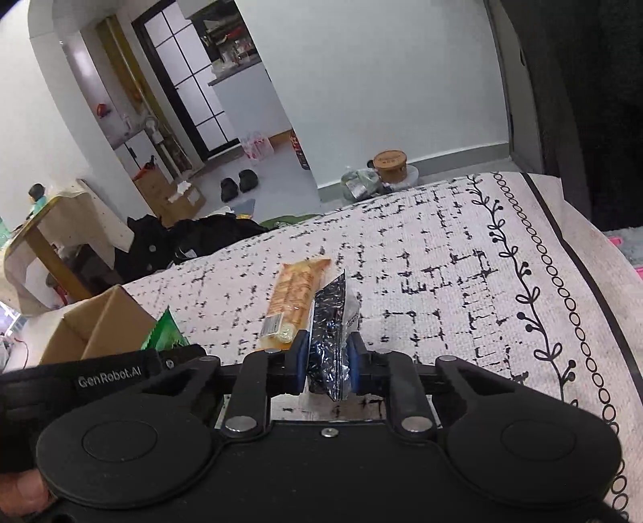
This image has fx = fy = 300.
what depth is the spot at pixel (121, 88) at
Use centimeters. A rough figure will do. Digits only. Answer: 214
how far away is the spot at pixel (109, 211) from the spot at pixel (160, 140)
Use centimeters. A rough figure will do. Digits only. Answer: 209
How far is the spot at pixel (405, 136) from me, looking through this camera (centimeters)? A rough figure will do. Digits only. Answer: 114
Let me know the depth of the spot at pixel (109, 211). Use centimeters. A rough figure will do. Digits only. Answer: 89
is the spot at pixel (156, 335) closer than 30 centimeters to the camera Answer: Yes
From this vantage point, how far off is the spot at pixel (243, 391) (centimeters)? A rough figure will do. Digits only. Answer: 7
